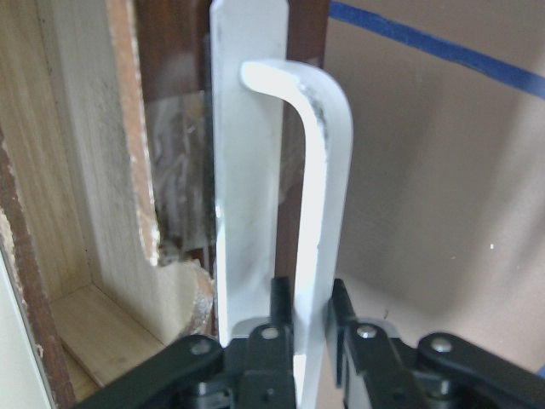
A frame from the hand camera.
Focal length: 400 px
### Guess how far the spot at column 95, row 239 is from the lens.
36.3 centimeters

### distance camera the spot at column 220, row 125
11.3 centimeters

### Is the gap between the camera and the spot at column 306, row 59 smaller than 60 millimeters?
no

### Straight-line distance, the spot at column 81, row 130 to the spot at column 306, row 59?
23.3 centimeters

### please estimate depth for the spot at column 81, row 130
30.5 centimeters

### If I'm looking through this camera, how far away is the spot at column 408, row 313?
30.1 centimeters

